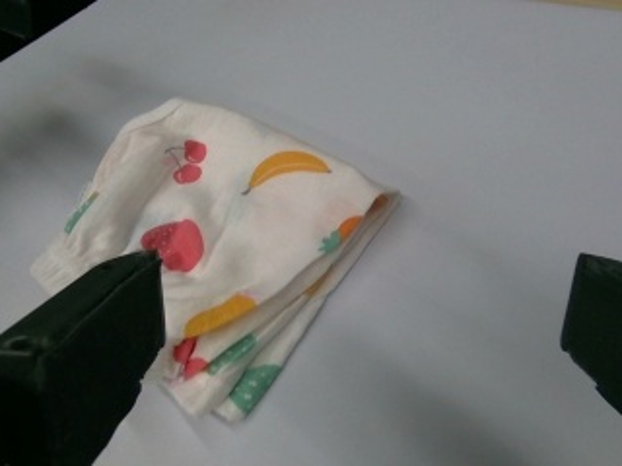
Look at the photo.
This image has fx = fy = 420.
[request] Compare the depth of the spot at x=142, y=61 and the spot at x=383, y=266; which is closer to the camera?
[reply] the spot at x=383, y=266
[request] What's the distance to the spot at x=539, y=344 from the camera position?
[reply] 15.0 centimetres
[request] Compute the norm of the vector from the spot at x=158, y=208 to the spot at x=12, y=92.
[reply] 30.1 centimetres
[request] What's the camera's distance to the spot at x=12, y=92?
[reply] 40.4 centimetres
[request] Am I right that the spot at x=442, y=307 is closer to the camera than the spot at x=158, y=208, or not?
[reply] yes
